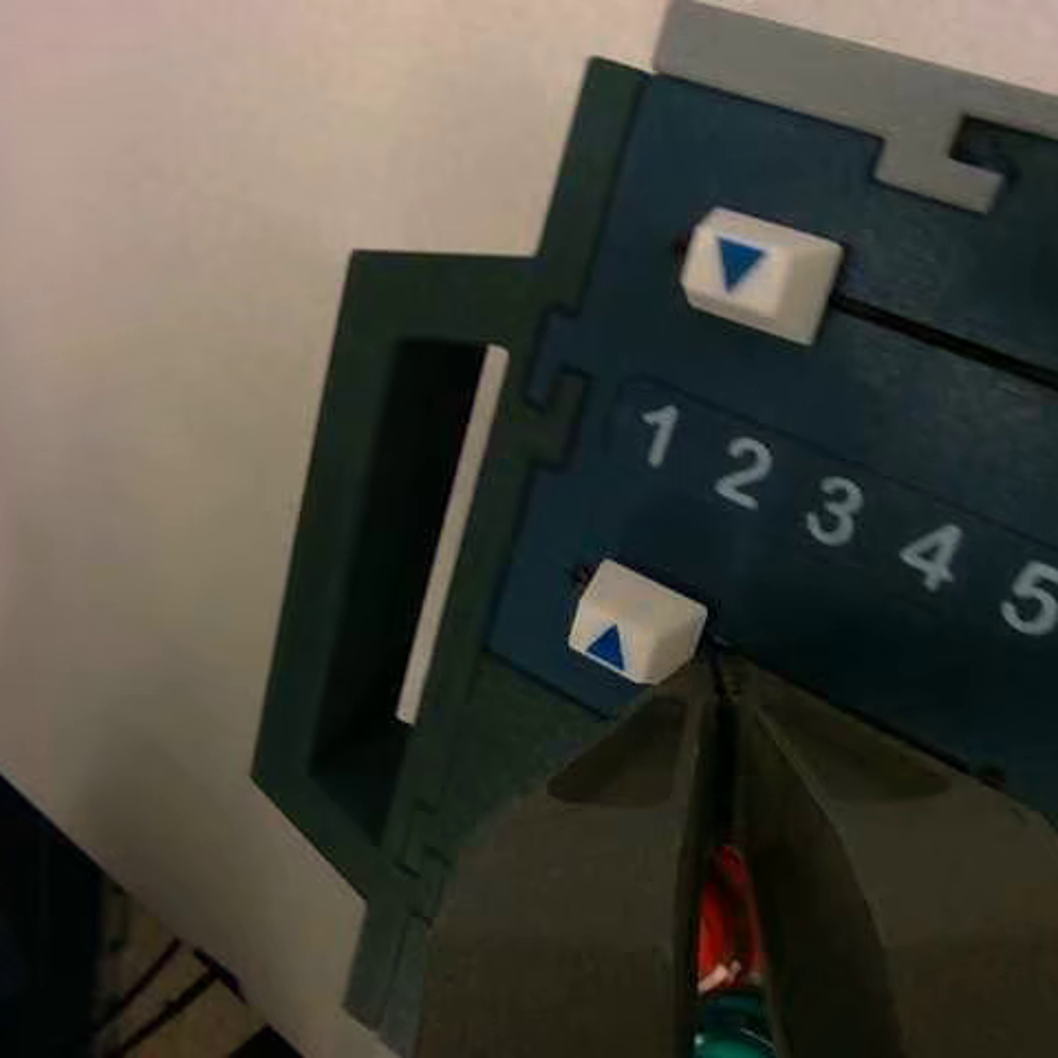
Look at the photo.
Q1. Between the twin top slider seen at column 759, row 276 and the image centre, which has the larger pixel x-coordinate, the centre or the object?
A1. the object

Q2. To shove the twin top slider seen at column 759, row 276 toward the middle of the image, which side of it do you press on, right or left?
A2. right

